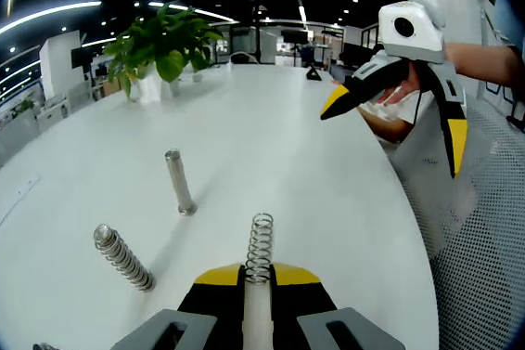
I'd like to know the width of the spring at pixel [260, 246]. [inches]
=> About 0.7 inches
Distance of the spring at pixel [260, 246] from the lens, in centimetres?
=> About 14.0 centimetres
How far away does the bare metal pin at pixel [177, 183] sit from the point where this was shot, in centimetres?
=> About 14.7 centimetres
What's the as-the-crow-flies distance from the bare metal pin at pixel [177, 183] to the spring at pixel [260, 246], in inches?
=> About 3.1 inches
